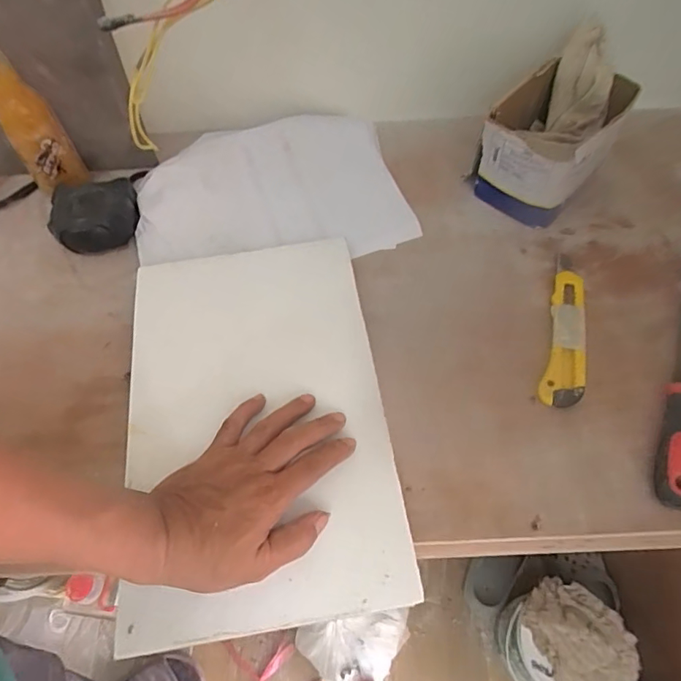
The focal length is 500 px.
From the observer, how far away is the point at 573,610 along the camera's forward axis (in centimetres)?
83.6

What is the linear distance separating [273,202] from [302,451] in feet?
0.975

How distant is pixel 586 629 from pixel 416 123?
827 millimetres

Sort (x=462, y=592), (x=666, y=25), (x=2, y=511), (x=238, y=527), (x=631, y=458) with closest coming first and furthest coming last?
(x=2, y=511) → (x=238, y=527) → (x=631, y=458) → (x=666, y=25) → (x=462, y=592)

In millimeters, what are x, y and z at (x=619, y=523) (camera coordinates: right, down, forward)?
(215, 141, 386)

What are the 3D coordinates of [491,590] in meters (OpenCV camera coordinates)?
(0.307, 0.508, 1.019)

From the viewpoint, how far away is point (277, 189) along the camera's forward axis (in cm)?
55.8

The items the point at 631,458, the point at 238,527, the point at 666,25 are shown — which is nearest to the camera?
the point at 238,527

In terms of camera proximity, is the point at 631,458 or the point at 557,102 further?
the point at 557,102

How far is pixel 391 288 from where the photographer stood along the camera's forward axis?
0.504 m

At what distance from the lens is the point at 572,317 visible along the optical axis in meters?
0.461

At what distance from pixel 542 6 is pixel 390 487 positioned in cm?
42.4

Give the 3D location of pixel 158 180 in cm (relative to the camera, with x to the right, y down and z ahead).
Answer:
(-19.9, -17.5, 54.9)

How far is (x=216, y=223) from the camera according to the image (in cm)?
54.3

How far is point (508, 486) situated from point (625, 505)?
9.0 cm

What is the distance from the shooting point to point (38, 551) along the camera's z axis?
10.72 inches

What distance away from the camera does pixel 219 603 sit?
352 millimetres

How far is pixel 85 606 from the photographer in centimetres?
83.9

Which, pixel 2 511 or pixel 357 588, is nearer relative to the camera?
pixel 2 511

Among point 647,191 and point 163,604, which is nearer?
point 163,604

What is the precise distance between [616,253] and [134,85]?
49.7cm

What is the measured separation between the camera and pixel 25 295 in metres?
0.508

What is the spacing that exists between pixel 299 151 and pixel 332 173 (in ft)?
0.169
